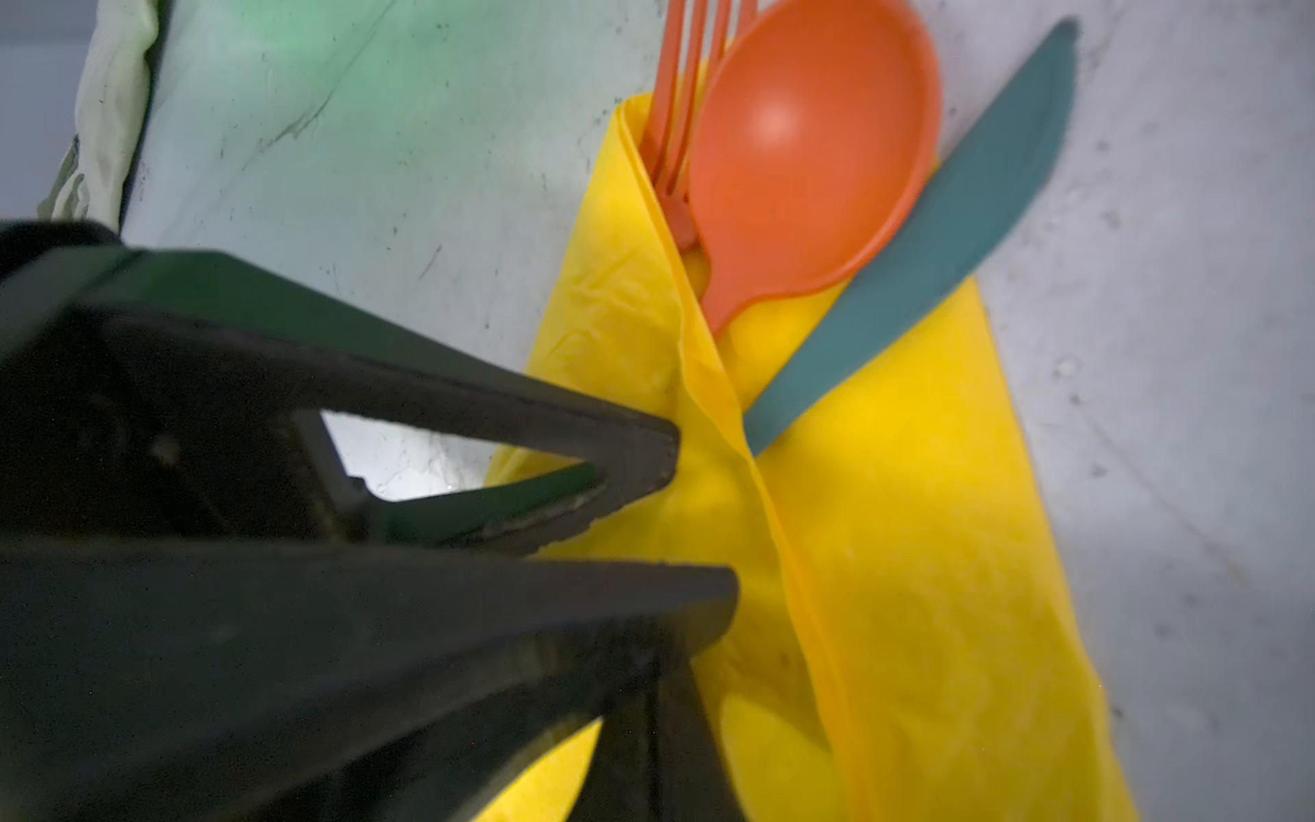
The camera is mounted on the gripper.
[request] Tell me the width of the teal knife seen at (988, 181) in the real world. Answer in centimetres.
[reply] 1.2 cm
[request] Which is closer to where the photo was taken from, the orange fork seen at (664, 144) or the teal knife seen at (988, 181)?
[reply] The teal knife
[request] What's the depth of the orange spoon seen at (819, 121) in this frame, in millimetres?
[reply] 77 mm
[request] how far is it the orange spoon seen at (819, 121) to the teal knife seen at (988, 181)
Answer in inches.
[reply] 1.1 in
